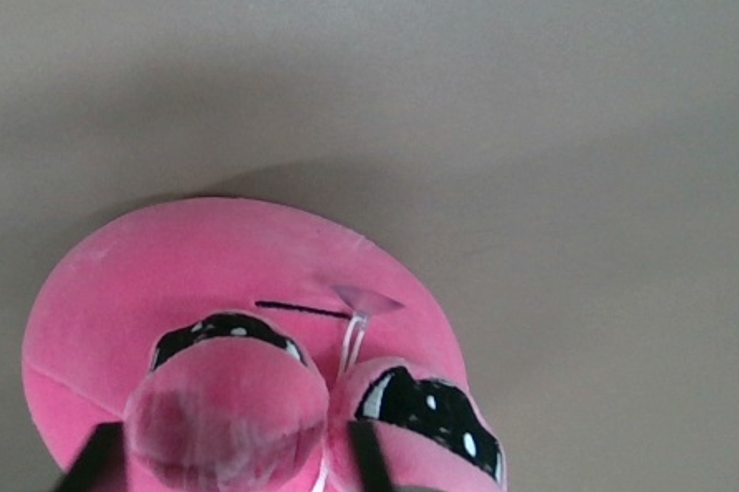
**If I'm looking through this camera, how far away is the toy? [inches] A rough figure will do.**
7 inches

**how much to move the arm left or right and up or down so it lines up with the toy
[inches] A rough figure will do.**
0 inches to the left and 1 inch up

